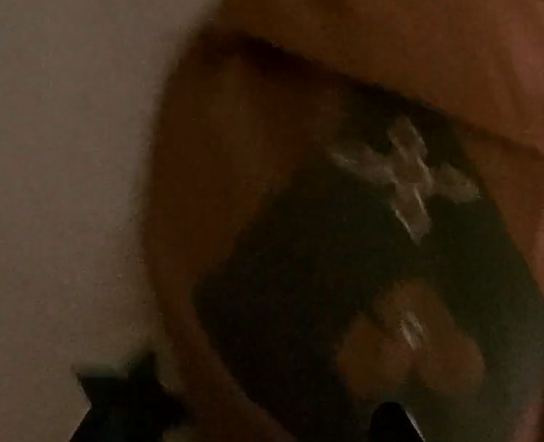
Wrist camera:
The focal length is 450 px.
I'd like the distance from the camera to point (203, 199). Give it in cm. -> 17.3 centimetres
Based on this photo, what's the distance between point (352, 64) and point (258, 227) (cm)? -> 9.5 centimetres
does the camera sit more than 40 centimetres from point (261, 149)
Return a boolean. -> false
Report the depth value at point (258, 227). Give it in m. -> 0.174 metres
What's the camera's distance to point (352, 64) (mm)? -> 205 millimetres
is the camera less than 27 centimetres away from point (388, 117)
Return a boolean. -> true
